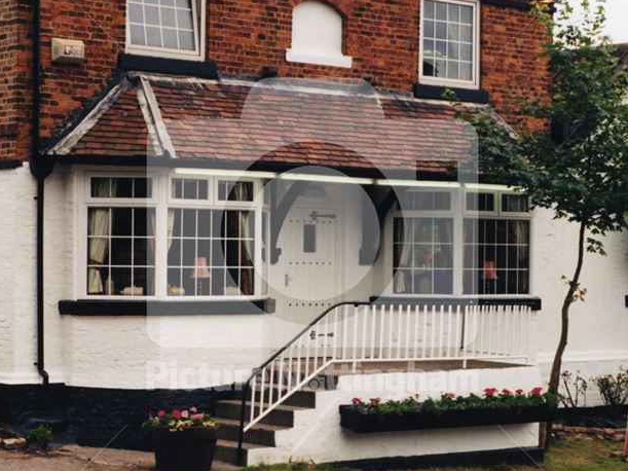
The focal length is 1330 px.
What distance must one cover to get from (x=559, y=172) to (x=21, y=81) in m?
7.04

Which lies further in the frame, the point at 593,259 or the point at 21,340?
the point at 593,259

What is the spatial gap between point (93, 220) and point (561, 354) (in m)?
6.75

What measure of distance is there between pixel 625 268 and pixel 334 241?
5.52 metres

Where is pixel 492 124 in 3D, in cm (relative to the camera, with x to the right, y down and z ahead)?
(243, -150, 1805)

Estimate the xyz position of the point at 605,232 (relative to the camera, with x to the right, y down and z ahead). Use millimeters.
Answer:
(4416, -39, 20099)

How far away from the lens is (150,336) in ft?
53.7

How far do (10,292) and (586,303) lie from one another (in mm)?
9384

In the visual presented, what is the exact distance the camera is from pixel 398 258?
19.6 metres

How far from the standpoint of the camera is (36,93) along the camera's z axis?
16438mm

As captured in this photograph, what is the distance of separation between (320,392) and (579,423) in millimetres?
6250

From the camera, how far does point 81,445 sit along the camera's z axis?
16271 mm

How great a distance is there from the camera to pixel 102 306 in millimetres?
16354

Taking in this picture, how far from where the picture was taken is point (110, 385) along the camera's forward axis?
53.6ft

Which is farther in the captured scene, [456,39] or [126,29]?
[456,39]

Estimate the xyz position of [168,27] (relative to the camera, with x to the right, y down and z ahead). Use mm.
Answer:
(-1950, -2781, 17755)

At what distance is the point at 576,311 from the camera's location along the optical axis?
2106cm

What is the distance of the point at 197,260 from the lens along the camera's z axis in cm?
1683

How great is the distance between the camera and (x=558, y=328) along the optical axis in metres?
20.9

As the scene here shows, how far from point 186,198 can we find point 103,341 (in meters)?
2.05
